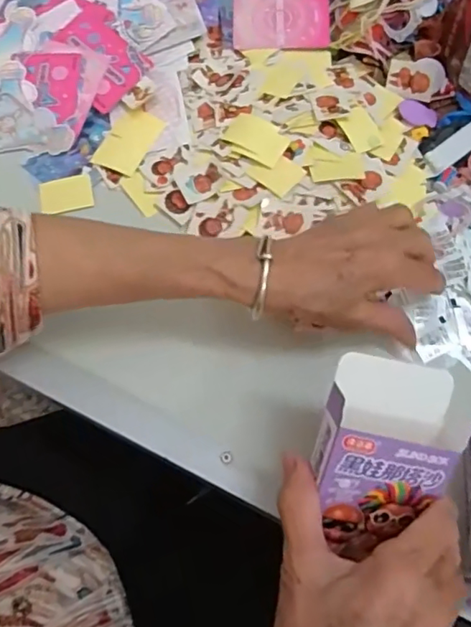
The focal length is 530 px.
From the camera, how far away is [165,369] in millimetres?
385

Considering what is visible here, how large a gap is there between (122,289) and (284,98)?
22.7 cm

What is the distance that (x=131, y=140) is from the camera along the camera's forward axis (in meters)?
0.442

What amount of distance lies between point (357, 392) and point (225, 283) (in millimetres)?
96

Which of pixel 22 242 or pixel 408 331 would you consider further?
pixel 408 331

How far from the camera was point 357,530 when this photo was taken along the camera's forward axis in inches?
11.60

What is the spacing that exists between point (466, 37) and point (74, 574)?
0.486m

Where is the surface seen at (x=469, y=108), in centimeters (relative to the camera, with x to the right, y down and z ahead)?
(19.6, -17.2, 40.8)

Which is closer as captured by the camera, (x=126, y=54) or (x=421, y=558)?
(x=421, y=558)

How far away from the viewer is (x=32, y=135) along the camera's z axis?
1.461 ft

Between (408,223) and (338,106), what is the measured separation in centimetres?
13.2

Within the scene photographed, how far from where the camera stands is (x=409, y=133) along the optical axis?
42.8 centimetres

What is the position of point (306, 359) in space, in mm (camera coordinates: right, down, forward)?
(52, 28, 377)

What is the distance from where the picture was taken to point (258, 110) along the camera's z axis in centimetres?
42.9

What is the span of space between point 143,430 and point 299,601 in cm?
15.5

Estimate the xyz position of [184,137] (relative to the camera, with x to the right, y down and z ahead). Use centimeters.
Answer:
(-4.0, -15.1, 43.7)

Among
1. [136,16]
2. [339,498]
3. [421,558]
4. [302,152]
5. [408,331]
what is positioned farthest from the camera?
[136,16]

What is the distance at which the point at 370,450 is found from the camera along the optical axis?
0.903 ft

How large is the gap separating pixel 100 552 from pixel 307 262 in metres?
0.272

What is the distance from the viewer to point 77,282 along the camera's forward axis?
1.013ft

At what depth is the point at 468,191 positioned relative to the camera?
421 millimetres

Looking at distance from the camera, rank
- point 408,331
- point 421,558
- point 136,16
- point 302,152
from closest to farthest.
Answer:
point 421,558
point 408,331
point 302,152
point 136,16
